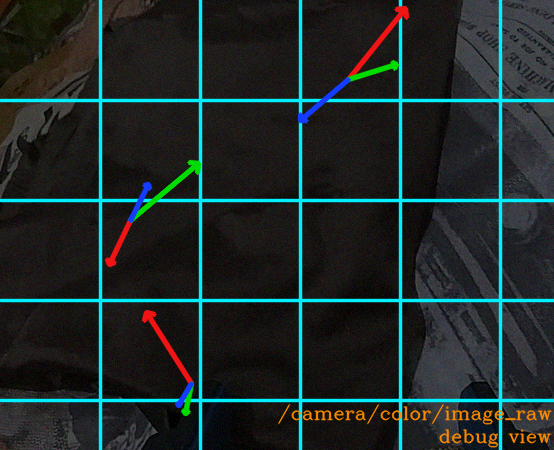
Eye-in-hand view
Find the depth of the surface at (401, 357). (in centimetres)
Approximately 11.6 cm
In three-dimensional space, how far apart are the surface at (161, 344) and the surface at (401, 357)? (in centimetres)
Approximately 7.3 cm
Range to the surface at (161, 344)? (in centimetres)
Approximately 13.5 cm
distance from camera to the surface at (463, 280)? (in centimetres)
Approximately 12.2 cm
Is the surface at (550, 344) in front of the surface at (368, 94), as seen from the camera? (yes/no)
Yes
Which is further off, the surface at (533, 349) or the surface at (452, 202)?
The surface at (452, 202)
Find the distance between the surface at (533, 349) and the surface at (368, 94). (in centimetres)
Approximately 10.7 cm
